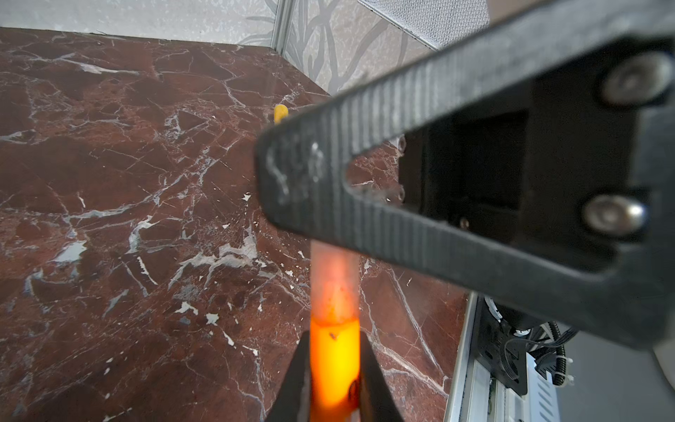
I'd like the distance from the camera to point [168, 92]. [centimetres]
37.3
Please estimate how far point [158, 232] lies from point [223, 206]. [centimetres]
6.9
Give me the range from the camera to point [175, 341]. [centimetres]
18.7
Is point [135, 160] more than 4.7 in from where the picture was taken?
Yep
